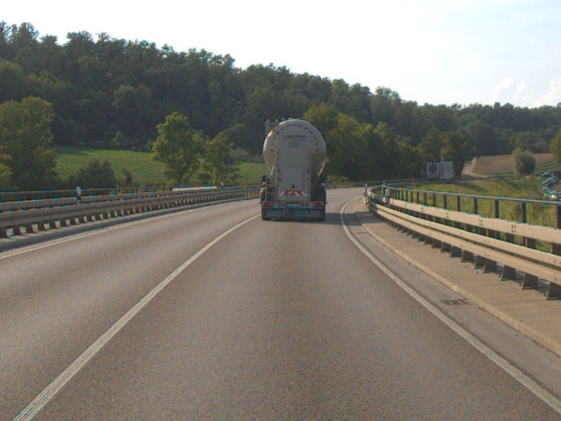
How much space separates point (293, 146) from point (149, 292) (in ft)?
92.2

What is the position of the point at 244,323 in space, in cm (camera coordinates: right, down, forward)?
(-35, 105, 1059)

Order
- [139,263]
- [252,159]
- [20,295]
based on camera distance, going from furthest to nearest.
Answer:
[252,159] > [139,263] > [20,295]

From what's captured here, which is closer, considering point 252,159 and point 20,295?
point 20,295

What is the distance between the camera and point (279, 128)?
135 ft

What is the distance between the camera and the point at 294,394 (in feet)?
23.3

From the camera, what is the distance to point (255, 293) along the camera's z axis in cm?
1326

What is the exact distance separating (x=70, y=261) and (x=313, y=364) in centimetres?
1017

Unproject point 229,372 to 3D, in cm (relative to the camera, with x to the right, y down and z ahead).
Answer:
(-37, 112, 786)

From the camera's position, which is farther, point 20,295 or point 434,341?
point 20,295

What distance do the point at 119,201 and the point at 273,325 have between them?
32.5 metres

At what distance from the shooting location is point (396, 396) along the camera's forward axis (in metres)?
7.19

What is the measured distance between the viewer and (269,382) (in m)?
7.45

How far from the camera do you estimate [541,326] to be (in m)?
10.3

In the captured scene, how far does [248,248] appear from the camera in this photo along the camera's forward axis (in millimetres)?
21164

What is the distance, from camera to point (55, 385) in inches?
286

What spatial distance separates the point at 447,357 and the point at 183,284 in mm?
6074

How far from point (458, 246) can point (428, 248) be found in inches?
26.1

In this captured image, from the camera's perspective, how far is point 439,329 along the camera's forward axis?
1011 cm

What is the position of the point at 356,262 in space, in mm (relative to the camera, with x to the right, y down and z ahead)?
(1264, 825, 17920)

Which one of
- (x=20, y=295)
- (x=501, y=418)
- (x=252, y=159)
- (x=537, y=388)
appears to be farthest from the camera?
(x=252, y=159)

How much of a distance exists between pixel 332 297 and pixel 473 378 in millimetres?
4914

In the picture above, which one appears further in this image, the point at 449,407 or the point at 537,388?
the point at 537,388
